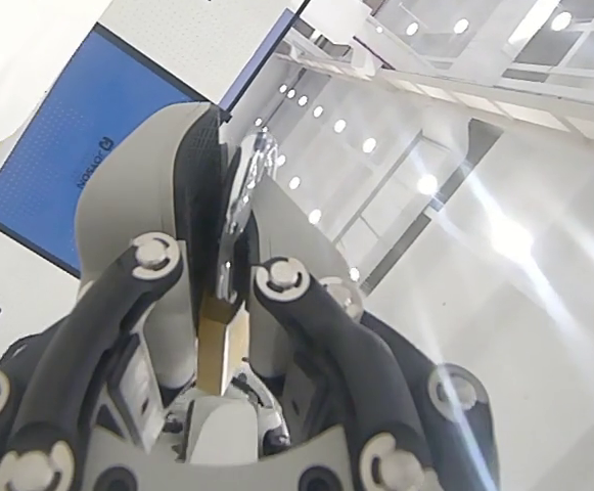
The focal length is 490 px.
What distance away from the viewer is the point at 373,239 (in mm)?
9974

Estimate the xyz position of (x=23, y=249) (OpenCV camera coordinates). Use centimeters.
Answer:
(-186.7, 4.8, 318.9)

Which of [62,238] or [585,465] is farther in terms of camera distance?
[585,465]

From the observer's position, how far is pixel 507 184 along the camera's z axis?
8.582m

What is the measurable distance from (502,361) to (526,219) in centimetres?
221.6

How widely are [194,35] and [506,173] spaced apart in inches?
281.37

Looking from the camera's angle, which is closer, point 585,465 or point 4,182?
point 4,182

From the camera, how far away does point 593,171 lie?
764.2 cm

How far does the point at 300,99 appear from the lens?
1036.3 cm

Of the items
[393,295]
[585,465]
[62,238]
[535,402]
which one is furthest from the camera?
[393,295]

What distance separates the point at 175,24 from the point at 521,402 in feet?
23.888

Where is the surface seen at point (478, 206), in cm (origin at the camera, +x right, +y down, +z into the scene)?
(312.9, -70.2, 888.1)

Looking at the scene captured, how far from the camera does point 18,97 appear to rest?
455 millimetres

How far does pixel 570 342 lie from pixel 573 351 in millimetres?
122

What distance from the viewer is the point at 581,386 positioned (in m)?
7.306

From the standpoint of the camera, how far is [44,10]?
34.2 cm

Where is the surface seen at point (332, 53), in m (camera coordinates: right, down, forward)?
(0.807, -4.063, 10.115)

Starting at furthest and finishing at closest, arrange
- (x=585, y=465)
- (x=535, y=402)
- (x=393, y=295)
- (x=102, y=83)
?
(x=393, y=295), (x=535, y=402), (x=585, y=465), (x=102, y=83)

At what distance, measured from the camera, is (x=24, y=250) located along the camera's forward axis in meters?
3.195

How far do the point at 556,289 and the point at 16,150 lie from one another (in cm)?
745.6

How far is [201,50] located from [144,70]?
380mm

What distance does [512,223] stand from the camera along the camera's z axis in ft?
27.556

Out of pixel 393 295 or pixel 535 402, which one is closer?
pixel 535 402
